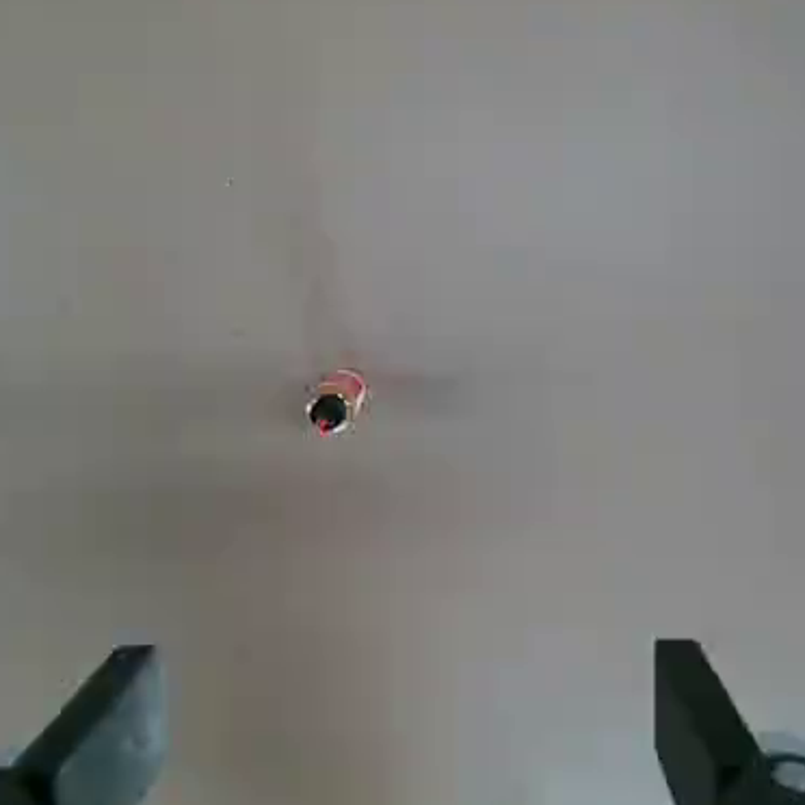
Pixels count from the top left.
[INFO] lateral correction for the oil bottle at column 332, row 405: Left.
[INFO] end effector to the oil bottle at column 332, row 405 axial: 41 centimeters.
